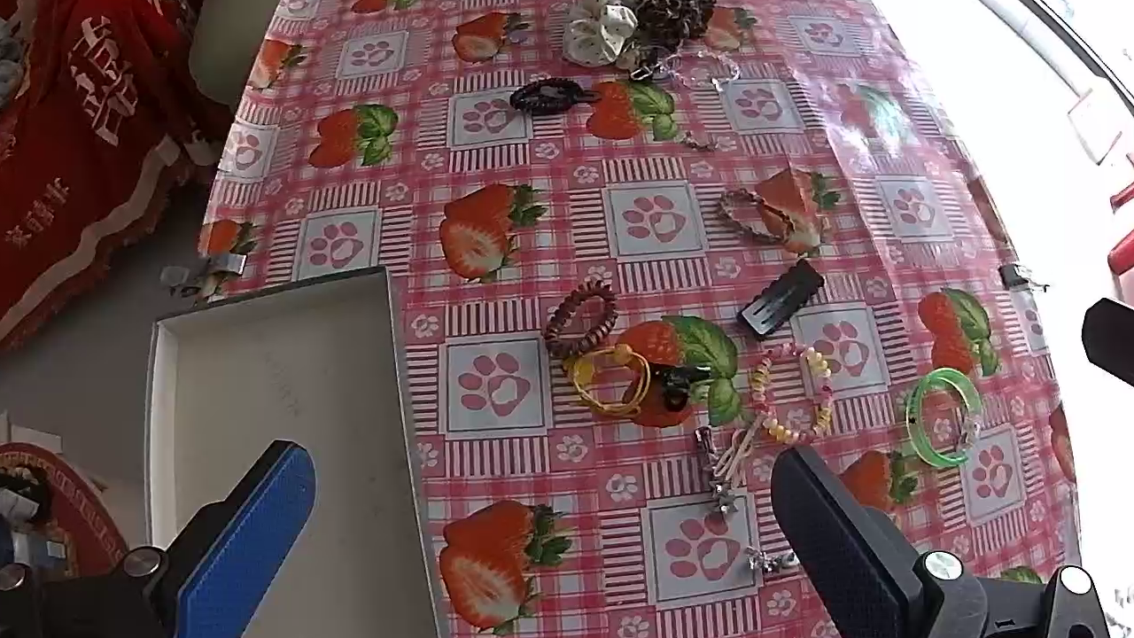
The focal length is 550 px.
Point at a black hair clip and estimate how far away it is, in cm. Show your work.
Position in the image: (545, 97)
Endpoints: (509, 102), (587, 91)
Span in pixels = √((587 − 509)² + (102 − 91)²) = 79 px
Real span ≈ 7.2 cm
Depth = focal length × real span ÷ span in pixels = 550 × 7.2 ÷ 79 = 50.1 cm
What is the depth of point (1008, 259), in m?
0.386
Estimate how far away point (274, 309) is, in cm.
38.4
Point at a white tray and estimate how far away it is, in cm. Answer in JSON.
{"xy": [299, 361], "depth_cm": 37.5}
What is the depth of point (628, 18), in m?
0.475
